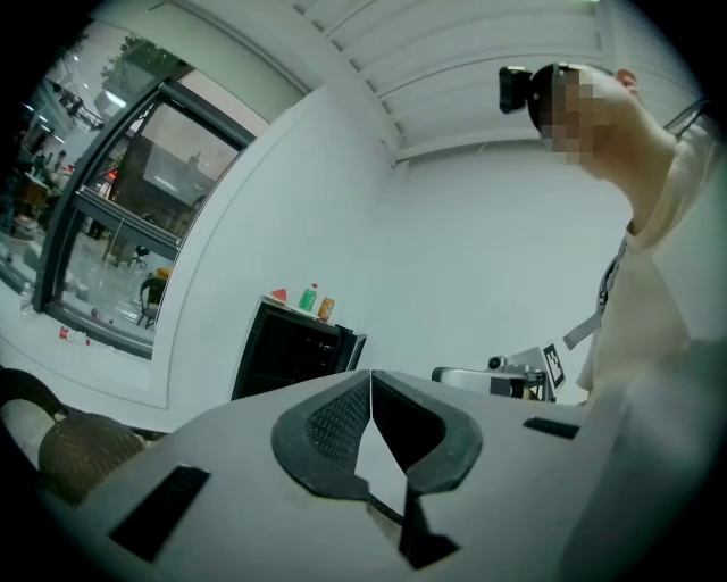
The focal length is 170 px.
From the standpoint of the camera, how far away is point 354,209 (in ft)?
3.999

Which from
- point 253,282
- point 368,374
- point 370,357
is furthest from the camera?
point 370,357

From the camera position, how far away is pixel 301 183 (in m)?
0.890

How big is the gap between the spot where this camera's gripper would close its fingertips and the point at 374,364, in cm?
96.5

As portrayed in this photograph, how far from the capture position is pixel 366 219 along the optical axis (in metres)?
1.319

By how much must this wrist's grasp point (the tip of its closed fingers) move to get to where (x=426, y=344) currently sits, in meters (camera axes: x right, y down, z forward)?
(0.312, 0.245, 0.755)

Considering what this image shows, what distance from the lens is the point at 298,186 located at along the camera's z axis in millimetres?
880

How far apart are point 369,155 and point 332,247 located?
911mm

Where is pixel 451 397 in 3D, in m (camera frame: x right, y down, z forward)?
(0.041, 0.052, 0.069)

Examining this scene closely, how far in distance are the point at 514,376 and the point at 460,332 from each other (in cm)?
75.0

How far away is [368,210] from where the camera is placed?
1.323m

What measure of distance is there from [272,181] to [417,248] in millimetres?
968

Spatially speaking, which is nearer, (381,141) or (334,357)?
(334,357)

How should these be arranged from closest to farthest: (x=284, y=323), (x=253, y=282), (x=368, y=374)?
(x=368, y=374) < (x=284, y=323) < (x=253, y=282)

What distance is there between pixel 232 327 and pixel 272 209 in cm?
65.3

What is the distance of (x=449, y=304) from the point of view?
873 mm

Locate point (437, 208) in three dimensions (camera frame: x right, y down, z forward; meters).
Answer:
(0.519, -0.591, 1.131)

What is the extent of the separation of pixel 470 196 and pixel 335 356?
4.343 ft

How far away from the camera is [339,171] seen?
1061 mm

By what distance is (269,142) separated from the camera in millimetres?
690

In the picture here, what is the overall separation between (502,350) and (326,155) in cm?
152.9

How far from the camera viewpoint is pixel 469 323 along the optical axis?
0.781 metres

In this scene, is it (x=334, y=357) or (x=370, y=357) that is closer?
(x=334, y=357)

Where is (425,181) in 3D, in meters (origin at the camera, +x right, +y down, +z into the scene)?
(0.506, -0.934, 1.292)

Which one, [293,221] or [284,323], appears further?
[293,221]

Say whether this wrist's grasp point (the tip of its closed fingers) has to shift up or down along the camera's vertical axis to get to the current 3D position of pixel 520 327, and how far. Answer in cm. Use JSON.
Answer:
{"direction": "down", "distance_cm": 12.8}

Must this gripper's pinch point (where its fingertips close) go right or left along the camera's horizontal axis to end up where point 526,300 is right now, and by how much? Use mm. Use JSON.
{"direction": "right", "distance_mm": 768}
